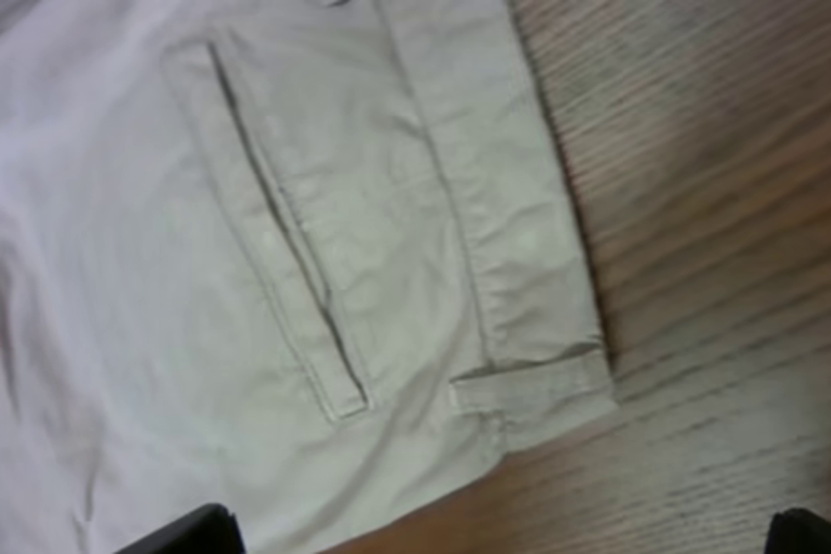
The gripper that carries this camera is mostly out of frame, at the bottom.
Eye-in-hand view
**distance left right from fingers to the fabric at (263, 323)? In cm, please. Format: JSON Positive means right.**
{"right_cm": -9.8}

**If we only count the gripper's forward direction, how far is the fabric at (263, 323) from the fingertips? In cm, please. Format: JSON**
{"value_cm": 14.4}

